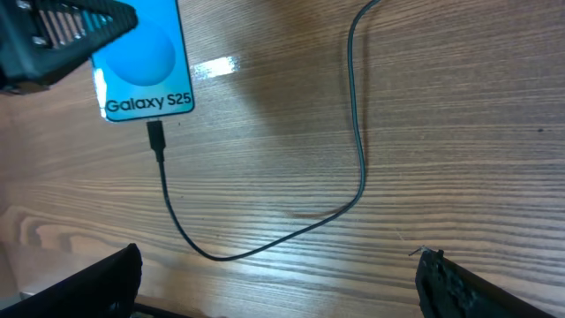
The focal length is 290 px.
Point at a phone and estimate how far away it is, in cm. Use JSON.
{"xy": [139, 65], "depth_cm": 21.7}
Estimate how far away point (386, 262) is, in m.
0.289
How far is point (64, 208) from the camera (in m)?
0.544
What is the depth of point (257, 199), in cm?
34.0
